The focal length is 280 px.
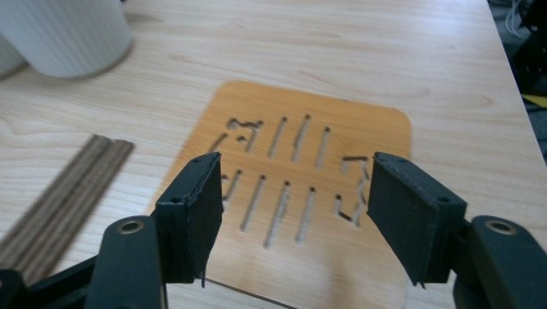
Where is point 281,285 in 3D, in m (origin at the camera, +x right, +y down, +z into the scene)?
(0.005, 0.064, 0.135)

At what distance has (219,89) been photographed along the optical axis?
215mm

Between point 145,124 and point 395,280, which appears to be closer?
point 395,280

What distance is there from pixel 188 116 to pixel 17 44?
5.55 inches

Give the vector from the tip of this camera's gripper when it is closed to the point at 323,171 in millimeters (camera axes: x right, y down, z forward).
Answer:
(22, 4, 58)

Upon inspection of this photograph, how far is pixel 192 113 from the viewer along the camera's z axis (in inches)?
8.10

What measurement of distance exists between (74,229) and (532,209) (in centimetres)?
25.3

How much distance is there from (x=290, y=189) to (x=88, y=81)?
7.71 inches

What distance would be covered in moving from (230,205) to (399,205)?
0.101 meters

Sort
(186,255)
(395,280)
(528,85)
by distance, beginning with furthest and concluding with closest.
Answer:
1. (528,85)
2. (395,280)
3. (186,255)

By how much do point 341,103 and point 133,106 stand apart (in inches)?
6.14

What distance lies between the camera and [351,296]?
13.0cm

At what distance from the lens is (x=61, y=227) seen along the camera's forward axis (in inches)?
6.10

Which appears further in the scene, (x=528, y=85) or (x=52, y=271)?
(x=528, y=85)

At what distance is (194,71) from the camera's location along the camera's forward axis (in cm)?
23.4

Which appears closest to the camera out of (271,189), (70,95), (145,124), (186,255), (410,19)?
(186,255)

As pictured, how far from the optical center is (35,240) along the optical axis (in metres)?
0.151

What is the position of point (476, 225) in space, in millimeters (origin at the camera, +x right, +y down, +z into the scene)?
(47, 16, 64)

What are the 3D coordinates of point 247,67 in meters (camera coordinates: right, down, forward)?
(-0.021, -0.072, 0.234)

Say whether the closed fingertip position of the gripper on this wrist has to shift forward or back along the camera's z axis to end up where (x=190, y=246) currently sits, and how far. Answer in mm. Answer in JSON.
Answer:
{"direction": "back", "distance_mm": 42}

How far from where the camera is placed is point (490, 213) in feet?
0.501

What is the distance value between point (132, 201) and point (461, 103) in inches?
9.11

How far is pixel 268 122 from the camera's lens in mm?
193

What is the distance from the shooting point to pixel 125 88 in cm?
22.5

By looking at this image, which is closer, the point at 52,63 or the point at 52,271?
the point at 52,271

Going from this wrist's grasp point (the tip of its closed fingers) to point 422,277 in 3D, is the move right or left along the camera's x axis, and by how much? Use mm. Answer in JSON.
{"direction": "right", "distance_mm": 30}

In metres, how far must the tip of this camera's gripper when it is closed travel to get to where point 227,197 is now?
0.065
